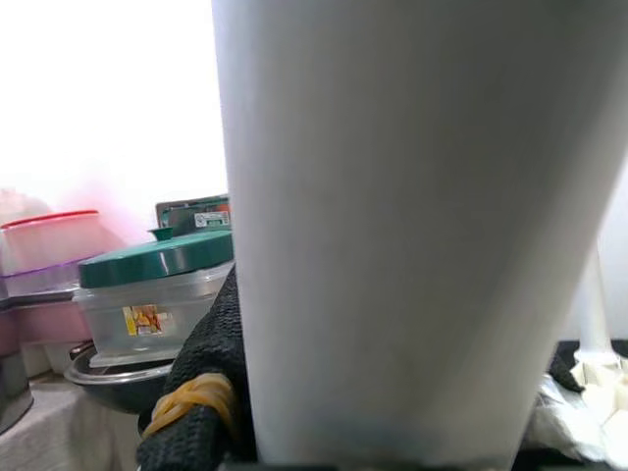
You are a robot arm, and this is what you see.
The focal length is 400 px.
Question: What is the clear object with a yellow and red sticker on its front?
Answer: It is a see-through plastic container.

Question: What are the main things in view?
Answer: A large pale grey tapered object, plastic containers, a dark bowl or pan, black mesh fabric, a yellowish band

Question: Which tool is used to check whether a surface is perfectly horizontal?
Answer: A spirit level

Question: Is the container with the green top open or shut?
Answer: It looks shut, with its green lid on top.

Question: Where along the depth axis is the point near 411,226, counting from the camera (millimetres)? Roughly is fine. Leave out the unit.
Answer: 51

